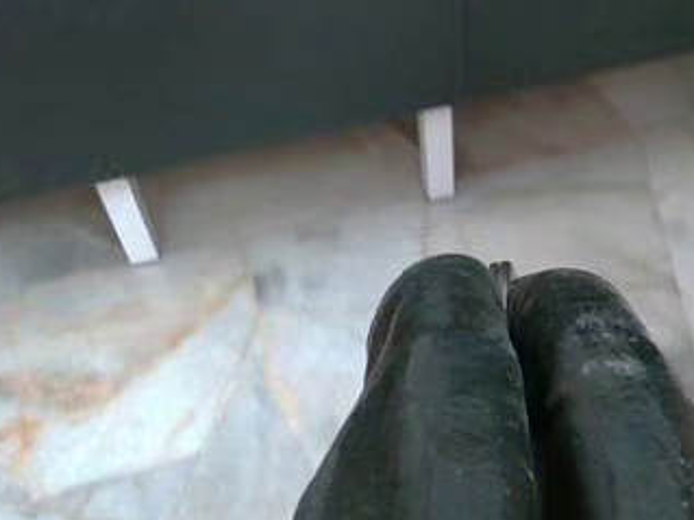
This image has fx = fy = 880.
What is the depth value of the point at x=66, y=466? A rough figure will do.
98 cm
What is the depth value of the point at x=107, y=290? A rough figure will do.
114 cm
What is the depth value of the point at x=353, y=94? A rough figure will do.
94 cm
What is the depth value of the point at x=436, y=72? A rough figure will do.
95 cm
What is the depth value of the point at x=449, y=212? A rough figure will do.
117 cm
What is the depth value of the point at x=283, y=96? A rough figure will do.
93 cm
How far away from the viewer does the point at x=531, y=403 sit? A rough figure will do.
7 cm
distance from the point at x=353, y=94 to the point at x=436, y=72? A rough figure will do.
9 cm
